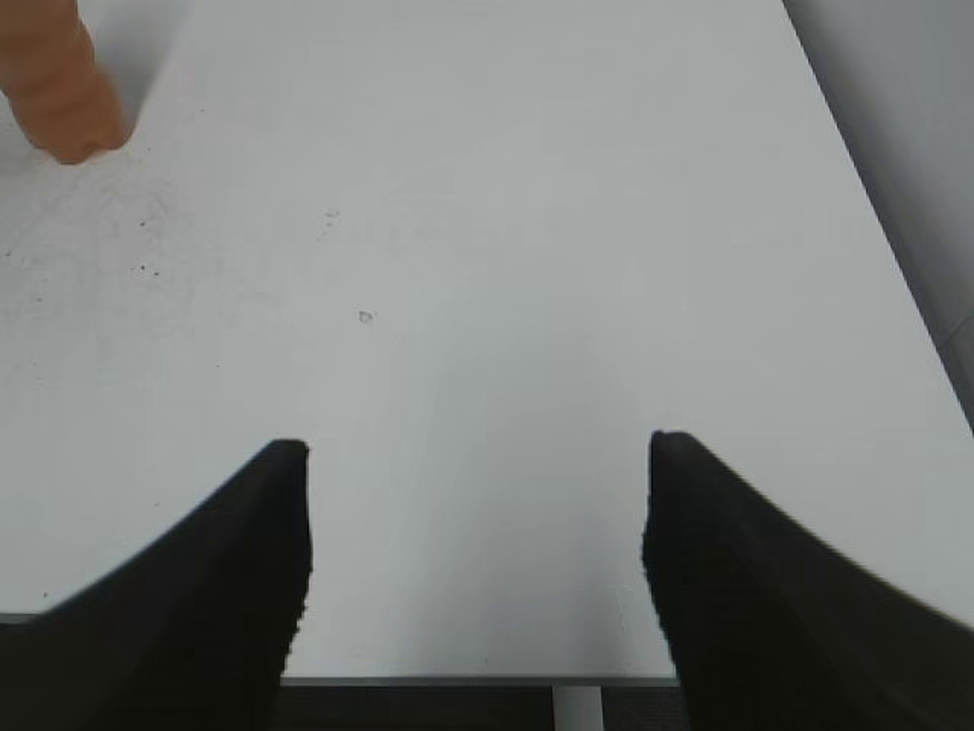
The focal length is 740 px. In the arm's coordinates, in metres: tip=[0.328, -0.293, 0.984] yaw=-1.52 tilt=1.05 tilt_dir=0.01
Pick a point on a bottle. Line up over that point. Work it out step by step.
Bottle: pixel (63, 98)
Spot straight below the gripper: (436, 724)
Error right in the picture ≈ -0.220 m
Error up in the picture ≈ 0.318 m
Picture right, in the arm's axes = (cos(yaw), sin(yaw)) = (cos(-1.52), sin(-1.52)) = (0.051, -0.999)
Picture up, in the arm's axes = (-sin(yaw), cos(yaw)) = (0.999, 0.051)
Move = error right · picture right + error up · picture up = -0.220 · (0.051, -0.999) + 0.318 · (0.999, 0.051) = (0.306, 0.236) m
New position = tip + move = (0.328, -0.293) + (0.306, 0.236) = (0.634, -0.057) m
Distance to move = √(0.306² + 0.236²) = 0.386 m
Already lined up (within 0.02 m)? 0.386 ≥ 0.02, so no
